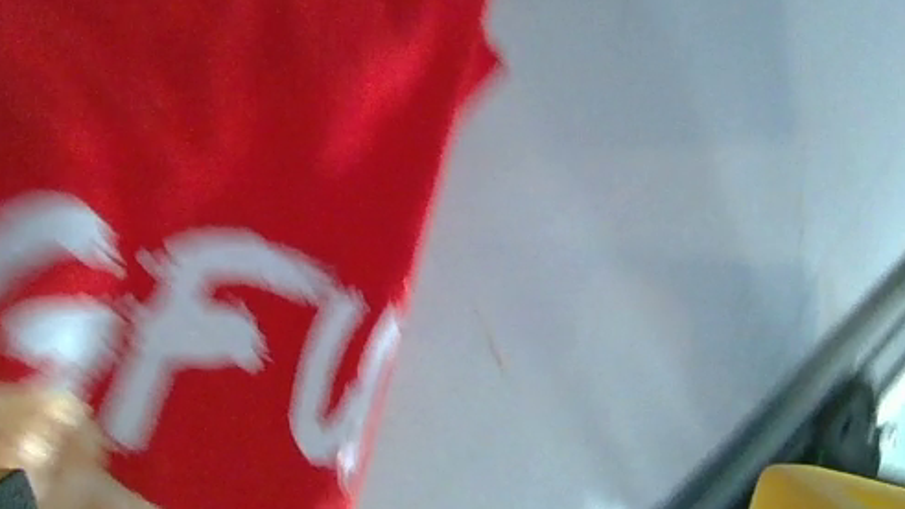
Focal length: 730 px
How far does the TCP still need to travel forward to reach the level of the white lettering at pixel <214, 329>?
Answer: 97 mm forward.
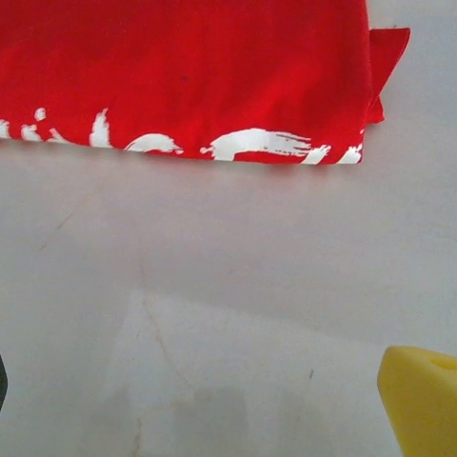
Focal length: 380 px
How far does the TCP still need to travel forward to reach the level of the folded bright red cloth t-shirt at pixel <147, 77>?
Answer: 136 mm forward.
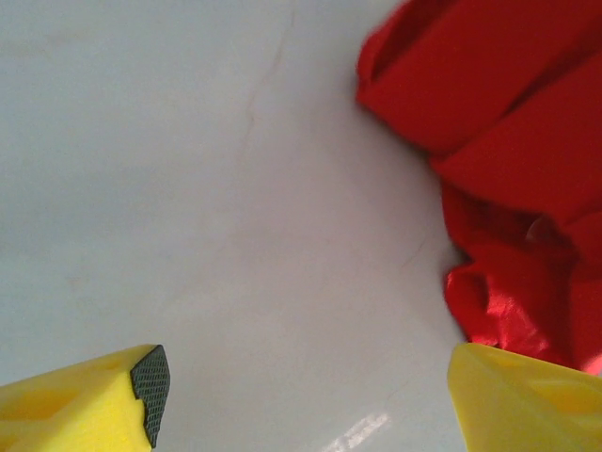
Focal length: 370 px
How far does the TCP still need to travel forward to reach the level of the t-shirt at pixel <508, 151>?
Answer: 156 mm forward.
